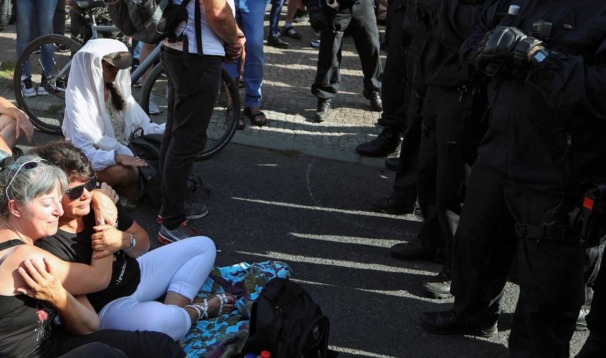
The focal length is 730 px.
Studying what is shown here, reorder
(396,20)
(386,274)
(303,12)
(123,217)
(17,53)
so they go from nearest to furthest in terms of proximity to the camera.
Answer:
(123,217)
(386,274)
(396,20)
(17,53)
(303,12)

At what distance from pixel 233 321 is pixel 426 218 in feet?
4.54

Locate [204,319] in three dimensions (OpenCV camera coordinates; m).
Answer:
(-0.48, 0.68, 3.53)

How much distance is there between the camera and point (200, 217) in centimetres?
471

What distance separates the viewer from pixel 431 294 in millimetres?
3949

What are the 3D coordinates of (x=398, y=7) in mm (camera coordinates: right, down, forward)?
(746, -1355, 5730)

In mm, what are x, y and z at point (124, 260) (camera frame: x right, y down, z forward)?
(-810, 369, 3268)

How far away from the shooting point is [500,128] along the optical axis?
2913 mm

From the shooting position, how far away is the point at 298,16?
10392mm

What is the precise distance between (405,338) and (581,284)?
99 centimetres

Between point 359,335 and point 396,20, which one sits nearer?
point 359,335

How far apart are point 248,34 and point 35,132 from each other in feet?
6.76

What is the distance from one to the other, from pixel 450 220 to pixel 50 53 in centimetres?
433

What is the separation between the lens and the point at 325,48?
20.8ft

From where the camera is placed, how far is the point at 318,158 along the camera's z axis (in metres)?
5.91

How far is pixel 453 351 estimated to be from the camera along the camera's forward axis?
3499mm

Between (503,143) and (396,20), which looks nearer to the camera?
(503,143)

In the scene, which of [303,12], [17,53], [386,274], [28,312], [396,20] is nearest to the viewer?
[28,312]

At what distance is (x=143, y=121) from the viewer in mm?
5222

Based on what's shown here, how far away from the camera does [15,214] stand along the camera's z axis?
2.73 m

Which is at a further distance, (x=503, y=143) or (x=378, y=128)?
(x=378, y=128)

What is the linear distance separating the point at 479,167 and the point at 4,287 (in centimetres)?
194

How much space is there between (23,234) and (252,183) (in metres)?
2.69
